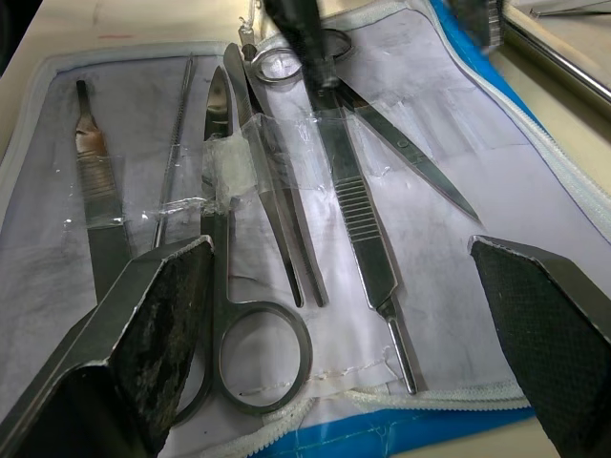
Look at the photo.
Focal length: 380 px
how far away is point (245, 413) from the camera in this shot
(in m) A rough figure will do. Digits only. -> 0.08
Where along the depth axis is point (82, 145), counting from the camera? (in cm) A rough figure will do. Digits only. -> 13
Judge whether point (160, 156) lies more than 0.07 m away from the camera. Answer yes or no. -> Yes.
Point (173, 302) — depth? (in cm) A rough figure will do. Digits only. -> 8
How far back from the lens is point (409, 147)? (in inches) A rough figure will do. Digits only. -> 5
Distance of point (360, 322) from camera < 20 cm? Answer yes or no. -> Yes.
